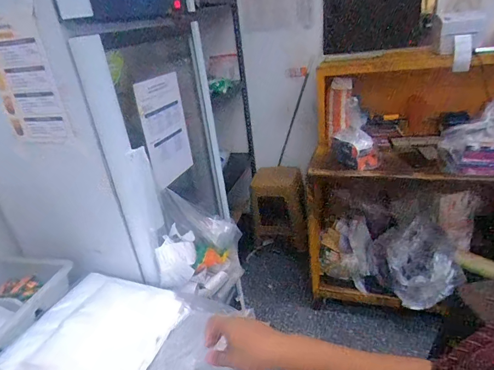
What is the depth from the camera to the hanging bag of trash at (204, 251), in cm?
95.5
